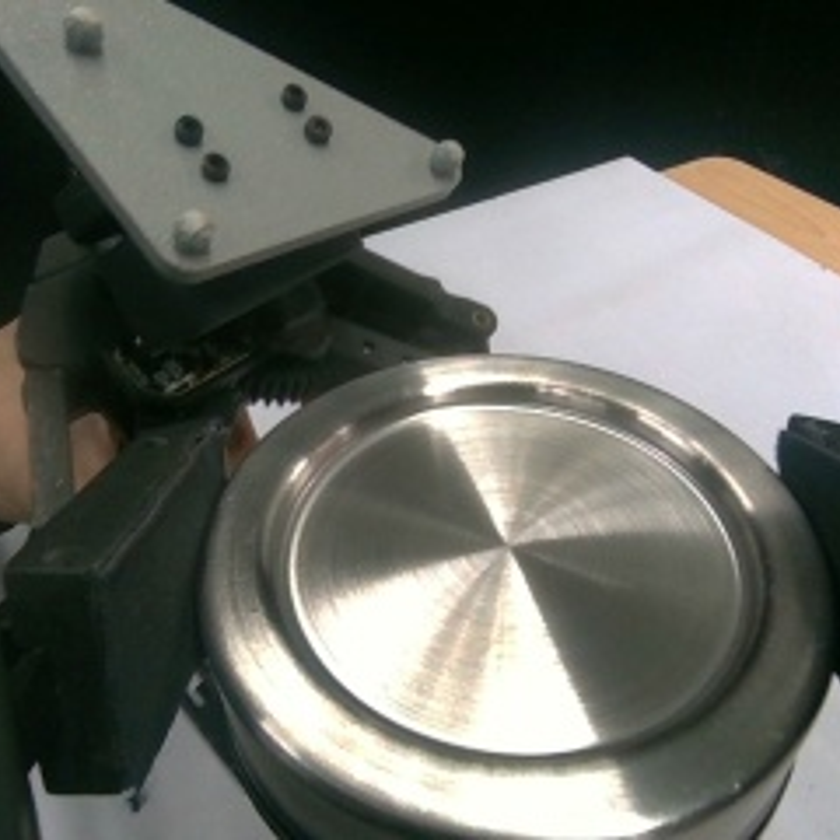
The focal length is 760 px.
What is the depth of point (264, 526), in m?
0.08
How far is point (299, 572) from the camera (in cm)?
8.0
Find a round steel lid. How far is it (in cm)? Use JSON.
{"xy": [519, 614], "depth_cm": 7.7}
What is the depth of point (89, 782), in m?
0.07
